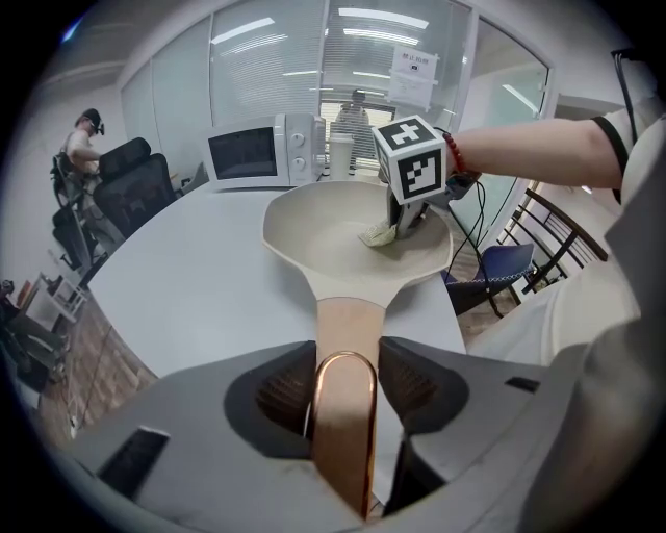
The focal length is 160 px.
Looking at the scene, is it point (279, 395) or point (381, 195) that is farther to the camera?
point (381, 195)

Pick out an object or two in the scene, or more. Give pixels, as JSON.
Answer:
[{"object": "copper-coloured handle", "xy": [343, 438]}]

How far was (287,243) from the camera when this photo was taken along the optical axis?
270 millimetres

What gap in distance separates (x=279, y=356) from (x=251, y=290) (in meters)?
0.188

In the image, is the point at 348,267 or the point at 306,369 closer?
the point at 306,369

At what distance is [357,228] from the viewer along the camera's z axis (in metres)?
0.351

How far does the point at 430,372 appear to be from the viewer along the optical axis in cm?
6.0

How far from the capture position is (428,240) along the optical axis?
259 mm

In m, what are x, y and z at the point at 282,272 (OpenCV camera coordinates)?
(-0.102, 0.019, 0.259)

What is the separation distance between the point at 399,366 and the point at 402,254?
228 millimetres

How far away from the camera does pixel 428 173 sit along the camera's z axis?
5.91 inches

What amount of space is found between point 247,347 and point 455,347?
0.916 feet

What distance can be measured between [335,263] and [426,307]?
0.542 ft

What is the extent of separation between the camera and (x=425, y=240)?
10.40 inches

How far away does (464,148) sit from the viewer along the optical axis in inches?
5.60

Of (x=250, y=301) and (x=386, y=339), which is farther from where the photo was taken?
(x=250, y=301)

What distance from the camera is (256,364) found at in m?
0.063

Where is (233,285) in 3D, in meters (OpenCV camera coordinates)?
(-0.183, 0.042, 0.233)
